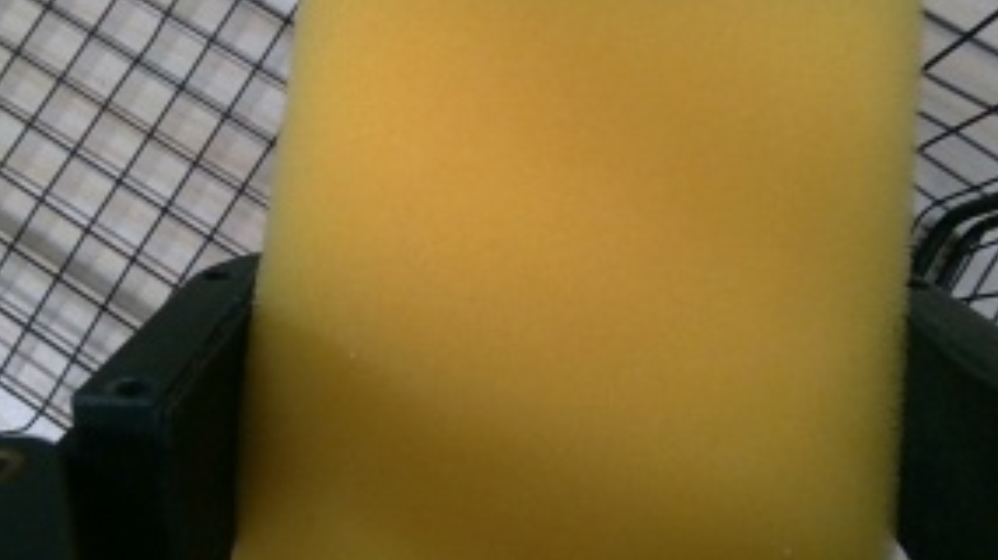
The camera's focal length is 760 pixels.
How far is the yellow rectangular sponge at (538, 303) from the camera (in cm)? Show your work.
Actual span ≈ 6.0 cm
Opposite edges: (261, 283), (897, 330)
Apparent span = sqrt((897 - 261)^2 + (330 - 283)^2) = 638 px
Depth = focal length * actual span / apparent span = 760 * 6.0 / 638 = 7.1 cm
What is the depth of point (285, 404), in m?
0.072
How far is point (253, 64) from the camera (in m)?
0.177
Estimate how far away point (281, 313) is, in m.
0.073
